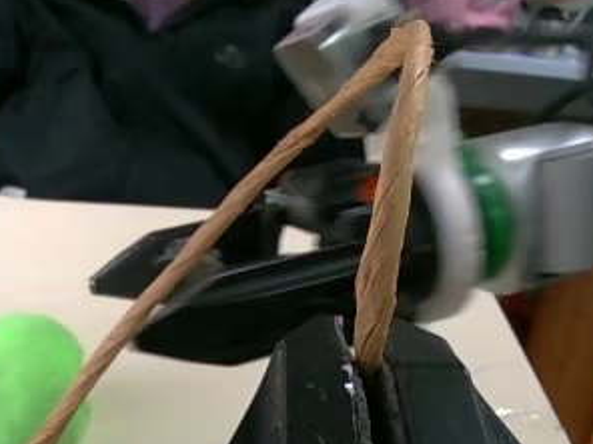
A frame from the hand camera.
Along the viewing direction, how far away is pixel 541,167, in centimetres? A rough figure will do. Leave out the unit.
28
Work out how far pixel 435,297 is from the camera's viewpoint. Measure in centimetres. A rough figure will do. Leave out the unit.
26
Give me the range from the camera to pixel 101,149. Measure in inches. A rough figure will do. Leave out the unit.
35
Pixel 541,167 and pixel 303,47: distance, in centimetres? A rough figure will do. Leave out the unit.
9
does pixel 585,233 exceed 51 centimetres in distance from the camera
No
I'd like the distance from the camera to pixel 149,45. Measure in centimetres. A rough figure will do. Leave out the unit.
96
